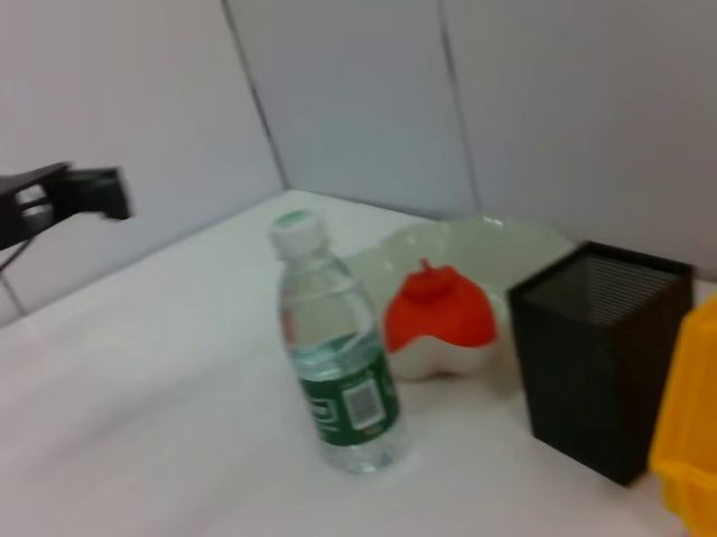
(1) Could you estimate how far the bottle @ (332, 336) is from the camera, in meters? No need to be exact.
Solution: 0.41m, roughly.
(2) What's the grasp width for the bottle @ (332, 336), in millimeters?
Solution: Roughly 56mm.
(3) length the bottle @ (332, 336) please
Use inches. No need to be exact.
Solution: Looks like 7in.
